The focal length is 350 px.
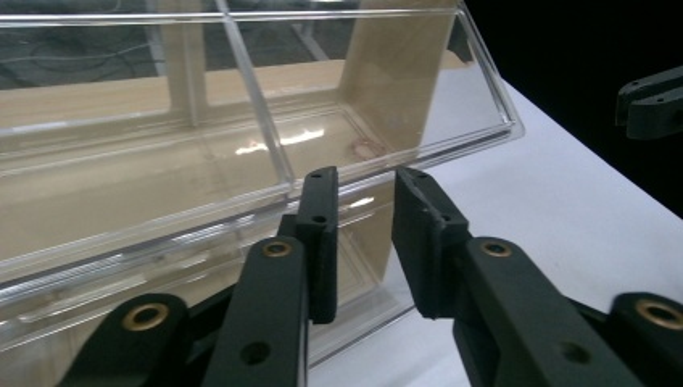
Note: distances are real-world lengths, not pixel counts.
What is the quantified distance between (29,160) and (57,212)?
0.040 m

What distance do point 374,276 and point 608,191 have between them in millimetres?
444

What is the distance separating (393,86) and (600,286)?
0.364m

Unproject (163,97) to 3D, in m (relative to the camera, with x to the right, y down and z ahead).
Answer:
(-0.111, -0.060, 0.217)

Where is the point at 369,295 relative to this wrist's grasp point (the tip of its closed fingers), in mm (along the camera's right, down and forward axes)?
(17, 88, 215)

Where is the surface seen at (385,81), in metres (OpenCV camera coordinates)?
(0.032, -0.081, 0.253)

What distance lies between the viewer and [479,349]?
0.069 m

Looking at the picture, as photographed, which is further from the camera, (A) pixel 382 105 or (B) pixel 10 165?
(A) pixel 382 105

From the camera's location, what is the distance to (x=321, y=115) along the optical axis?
27.9 cm

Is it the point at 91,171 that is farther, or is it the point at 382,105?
the point at 382,105

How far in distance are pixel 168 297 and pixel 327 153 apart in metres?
0.197

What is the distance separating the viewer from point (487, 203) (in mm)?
451

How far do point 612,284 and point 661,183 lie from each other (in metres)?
0.806

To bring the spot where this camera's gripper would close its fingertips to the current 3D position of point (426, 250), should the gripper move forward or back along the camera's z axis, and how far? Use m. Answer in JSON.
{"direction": "back", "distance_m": 0.031}

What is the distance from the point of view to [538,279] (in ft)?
0.208

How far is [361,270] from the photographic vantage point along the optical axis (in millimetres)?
341

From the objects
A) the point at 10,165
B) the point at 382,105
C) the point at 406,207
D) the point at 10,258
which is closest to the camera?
the point at 406,207

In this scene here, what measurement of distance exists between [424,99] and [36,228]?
8.95 inches

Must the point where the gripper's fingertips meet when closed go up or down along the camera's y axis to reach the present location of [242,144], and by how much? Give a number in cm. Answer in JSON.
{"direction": "up", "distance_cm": 4.1}

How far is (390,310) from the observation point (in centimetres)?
32.4

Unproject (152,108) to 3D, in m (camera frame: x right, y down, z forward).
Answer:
(-0.119, -0.054, 0.219)

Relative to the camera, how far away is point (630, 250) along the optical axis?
46.6cm

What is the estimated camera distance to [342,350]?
29.2 cm

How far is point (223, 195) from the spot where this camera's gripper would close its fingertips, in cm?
12.3

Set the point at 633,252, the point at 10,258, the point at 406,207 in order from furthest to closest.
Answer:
the point at 633,252 → the point at 10,258 → the point at 406,207

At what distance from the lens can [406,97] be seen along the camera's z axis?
0.241 m

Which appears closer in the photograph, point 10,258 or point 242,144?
point 10,258
